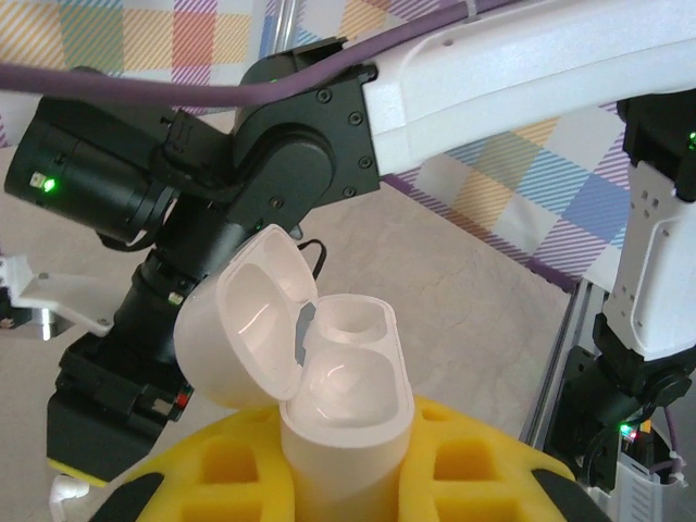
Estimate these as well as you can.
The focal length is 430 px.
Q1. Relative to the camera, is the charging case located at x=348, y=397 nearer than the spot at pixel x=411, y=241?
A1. yes

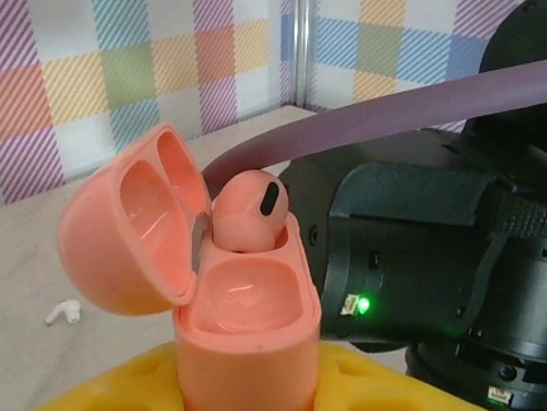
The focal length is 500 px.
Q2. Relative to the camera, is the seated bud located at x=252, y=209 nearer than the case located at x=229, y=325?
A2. no

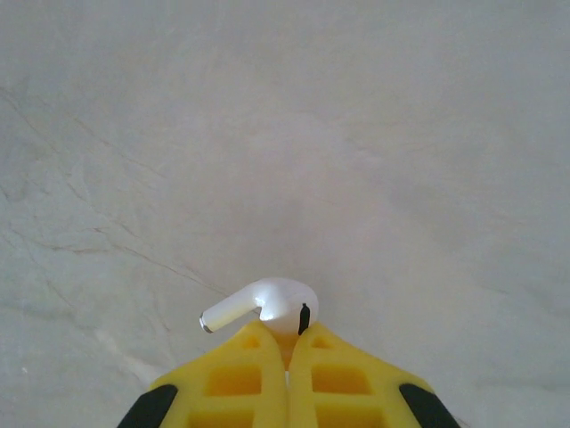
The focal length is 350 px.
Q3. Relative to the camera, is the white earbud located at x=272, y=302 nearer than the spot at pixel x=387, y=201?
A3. yes

